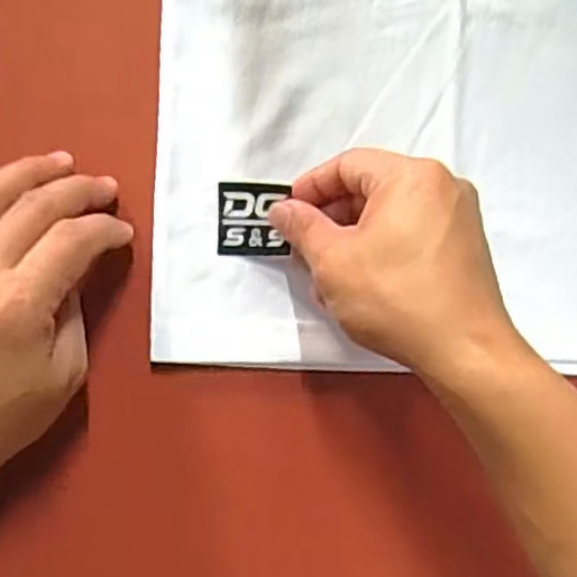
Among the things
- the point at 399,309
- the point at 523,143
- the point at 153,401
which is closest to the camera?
the point at 399,309

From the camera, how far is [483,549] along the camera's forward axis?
0.399 m

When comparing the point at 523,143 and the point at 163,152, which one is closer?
the point at 163,152

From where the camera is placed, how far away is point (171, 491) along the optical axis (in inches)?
15.41

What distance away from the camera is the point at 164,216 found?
1.281 feet

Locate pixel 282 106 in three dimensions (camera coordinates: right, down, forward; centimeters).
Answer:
(-0.4, -9.4, 40.7)

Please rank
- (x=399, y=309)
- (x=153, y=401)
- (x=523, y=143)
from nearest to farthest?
(x=399, y=309) → (x=153, y=401) → (x=523, y=143)

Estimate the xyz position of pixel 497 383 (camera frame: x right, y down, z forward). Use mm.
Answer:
(82, 37, 304)

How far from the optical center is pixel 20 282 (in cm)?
31.4

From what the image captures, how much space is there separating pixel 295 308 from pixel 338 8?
0.159 metres

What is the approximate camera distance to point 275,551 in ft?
1.334

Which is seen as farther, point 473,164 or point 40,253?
point 473,164

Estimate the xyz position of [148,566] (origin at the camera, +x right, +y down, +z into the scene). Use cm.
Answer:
(-7.3, 14.4, 38.9)

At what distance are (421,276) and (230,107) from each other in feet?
0.487

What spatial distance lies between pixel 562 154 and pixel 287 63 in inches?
6.29

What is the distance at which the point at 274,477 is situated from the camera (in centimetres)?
40.3

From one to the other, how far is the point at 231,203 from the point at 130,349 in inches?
3.54

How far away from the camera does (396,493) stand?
40.4 centimetres

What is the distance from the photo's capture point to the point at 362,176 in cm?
35.2

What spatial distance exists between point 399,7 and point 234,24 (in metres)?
0.089

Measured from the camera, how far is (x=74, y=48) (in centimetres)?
38.7

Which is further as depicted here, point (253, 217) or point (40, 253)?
point (253, 217)

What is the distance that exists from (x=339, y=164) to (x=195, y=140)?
7.9 centimetres
